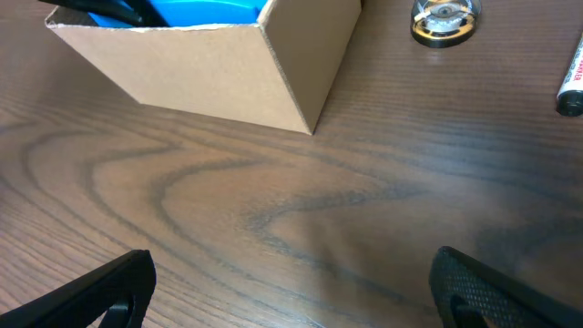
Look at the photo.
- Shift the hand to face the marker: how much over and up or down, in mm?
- Right: 159 mm and up: 30 mm
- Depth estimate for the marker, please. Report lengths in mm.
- Roughly 167 mm
